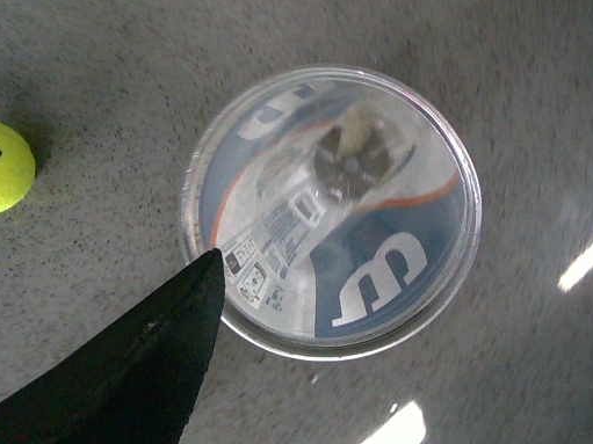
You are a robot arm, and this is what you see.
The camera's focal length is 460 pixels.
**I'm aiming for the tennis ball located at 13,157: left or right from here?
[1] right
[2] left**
[2] left

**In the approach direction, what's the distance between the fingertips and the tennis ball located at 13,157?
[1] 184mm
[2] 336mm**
[1] 184mm

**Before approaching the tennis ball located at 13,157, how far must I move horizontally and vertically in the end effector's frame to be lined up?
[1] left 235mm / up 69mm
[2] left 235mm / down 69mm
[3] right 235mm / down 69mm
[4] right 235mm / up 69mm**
[2] left 235mm / down 69mm

